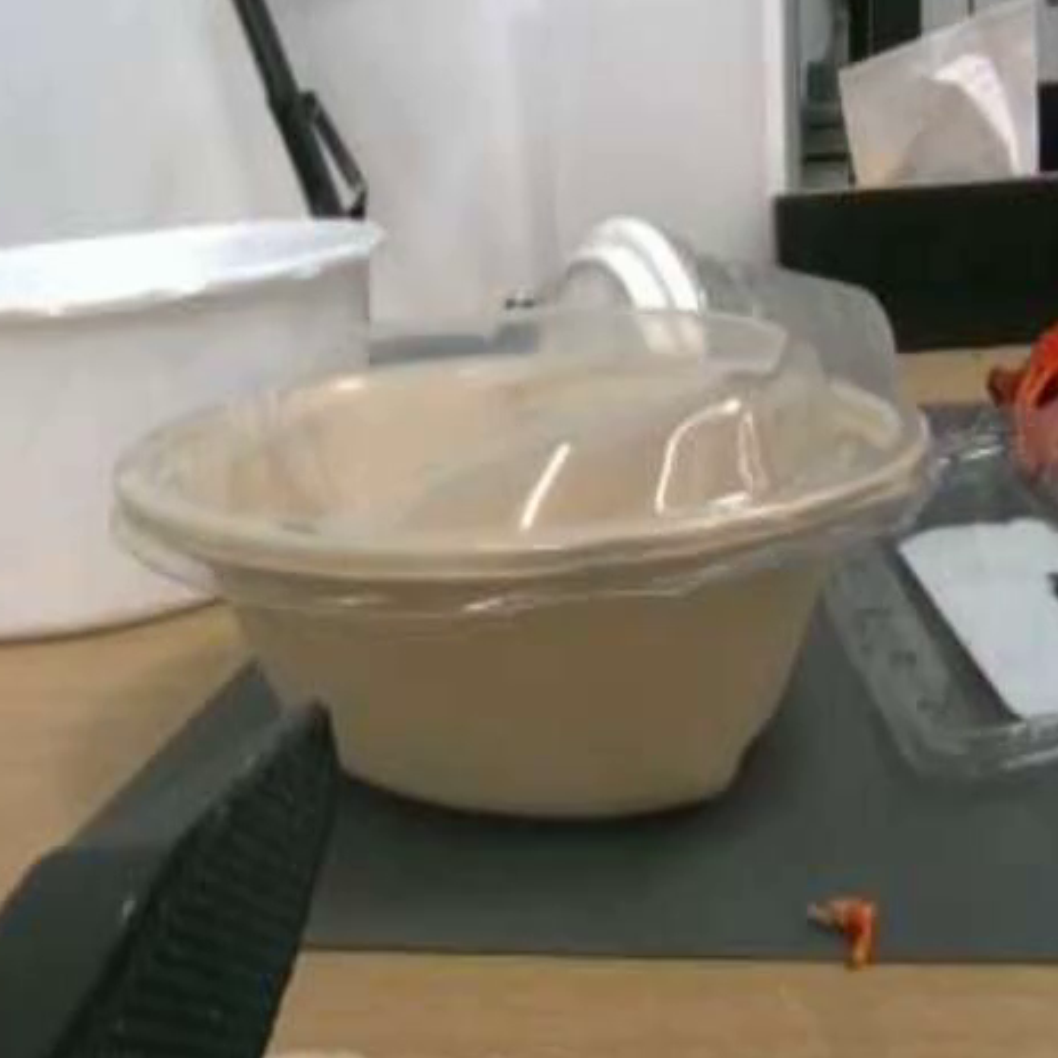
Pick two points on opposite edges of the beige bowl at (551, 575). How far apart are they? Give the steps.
Real size ≈ 14.9 cm
Endpoints: (257, 654), (925, 477)
Apparent size = √((925 − 257)² + (654 − 477)²) = 691 px
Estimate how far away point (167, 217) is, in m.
0.840
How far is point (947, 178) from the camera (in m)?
0.695
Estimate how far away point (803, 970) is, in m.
0.214
